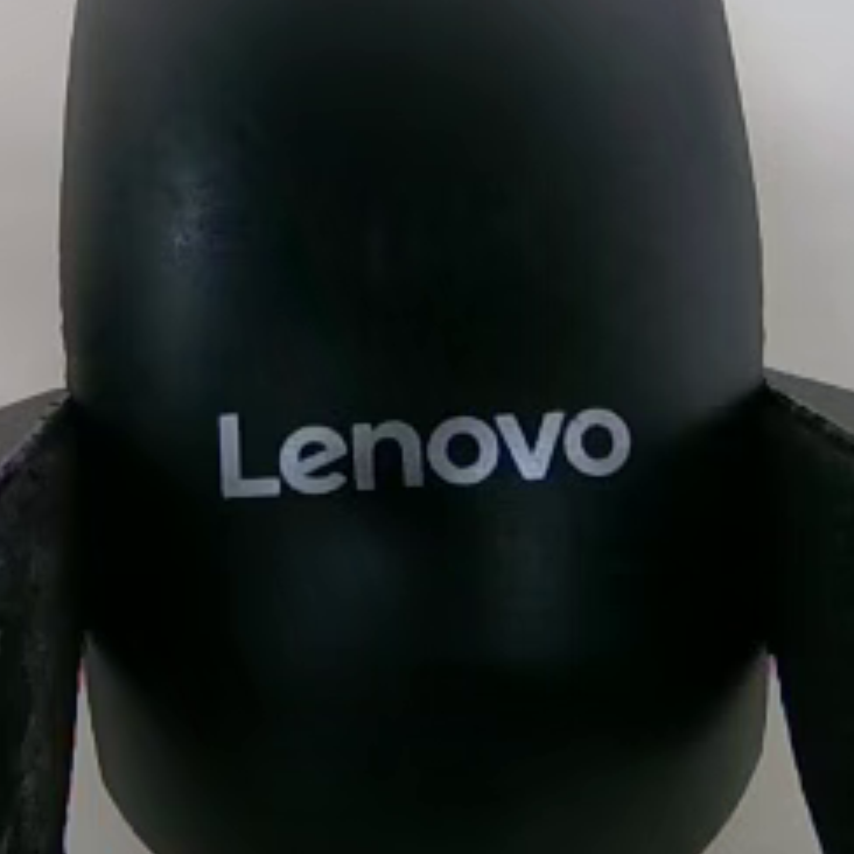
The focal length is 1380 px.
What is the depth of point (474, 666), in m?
0.083
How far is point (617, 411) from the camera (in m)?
0.085
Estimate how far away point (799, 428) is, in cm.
8.6
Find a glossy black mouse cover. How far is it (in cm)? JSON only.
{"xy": [418, 264], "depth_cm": 8.5}
